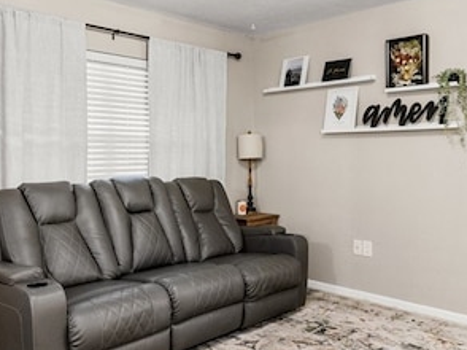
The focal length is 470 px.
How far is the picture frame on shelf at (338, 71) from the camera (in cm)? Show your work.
Edges: (321, 80), (352, 59)
Actual size ≈ 34.3 cm
Size in the image = √((352 - 321)² + (80 - 59)²) = 37 px
Distance from the camera = focal length · actual size / size in the image = 470 · 34.3 / 37 = 435.7 cm
